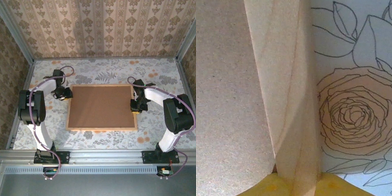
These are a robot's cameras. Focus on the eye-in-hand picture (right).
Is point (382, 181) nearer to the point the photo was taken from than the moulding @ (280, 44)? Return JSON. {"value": false}
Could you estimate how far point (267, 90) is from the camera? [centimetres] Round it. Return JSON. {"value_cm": 8}
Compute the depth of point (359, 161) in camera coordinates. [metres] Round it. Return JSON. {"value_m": 0.10}
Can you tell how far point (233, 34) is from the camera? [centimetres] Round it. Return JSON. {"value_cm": 8}
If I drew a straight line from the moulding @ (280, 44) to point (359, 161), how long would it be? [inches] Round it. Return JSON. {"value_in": 2}
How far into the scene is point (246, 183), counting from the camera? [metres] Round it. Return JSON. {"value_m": 0.11}
